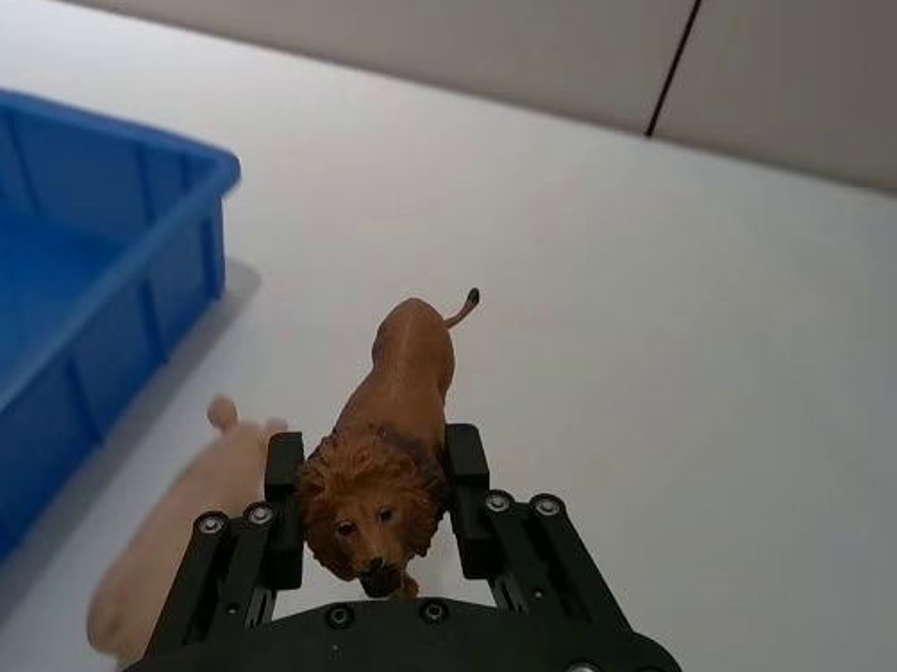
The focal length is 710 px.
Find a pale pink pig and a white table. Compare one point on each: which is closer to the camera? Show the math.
Pale pink pig: at (170, 533), depth ~ 20.5 cm
White table: at (644, 308), depth ~ 36.2 cm
Comparison: 20.5 < 36.2
Closer to the camera: pale pink pig
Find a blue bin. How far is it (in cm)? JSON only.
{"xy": [115, 352], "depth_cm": 27.0}
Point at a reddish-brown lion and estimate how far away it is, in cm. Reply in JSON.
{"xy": [402, 379], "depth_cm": 17.0}
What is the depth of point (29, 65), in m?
0.52
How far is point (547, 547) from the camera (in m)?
0.14
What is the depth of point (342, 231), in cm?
39.6
